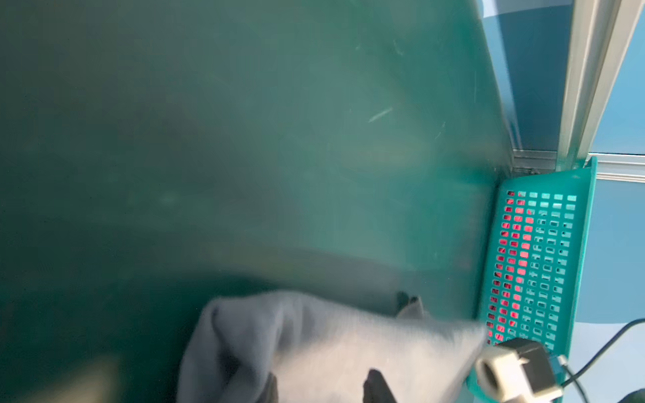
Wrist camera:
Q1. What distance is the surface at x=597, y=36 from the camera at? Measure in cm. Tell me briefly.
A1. Looking through the camera, the surface at x=597, y=36 is about 20 cm away.

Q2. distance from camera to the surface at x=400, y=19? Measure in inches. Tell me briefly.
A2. The distance from the camera to the surface at x=400, y=19 is 6 in.

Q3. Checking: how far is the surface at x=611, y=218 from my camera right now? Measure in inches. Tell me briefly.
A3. The range from the camera to the surface at x=611, y=218 is 23 in.

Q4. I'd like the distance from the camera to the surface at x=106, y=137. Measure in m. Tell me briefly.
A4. Seen from the camera, the surface at x=106, y=137 lies at a depth of 0.06 m.

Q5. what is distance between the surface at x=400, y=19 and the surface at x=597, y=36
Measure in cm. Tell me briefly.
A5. Measured in 3D, the distance from the surface at x=400, y=19 to the surface at x=597, y=36 is 14 cm.

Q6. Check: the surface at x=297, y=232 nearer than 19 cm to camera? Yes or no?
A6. yes

